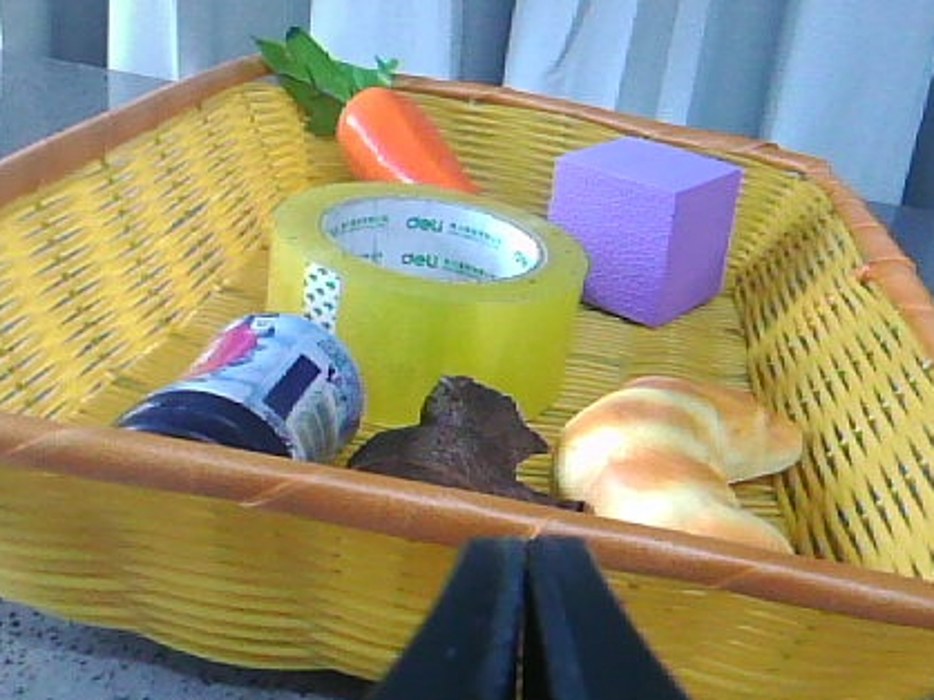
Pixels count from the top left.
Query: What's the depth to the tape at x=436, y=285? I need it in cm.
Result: 34.3 cm
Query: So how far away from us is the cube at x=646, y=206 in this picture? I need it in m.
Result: 0.445 m
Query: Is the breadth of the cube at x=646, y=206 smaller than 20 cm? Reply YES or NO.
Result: YES
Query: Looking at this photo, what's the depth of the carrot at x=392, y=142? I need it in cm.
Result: 48.7 cm
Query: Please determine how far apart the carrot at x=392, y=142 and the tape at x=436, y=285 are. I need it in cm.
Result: 16.3 cm
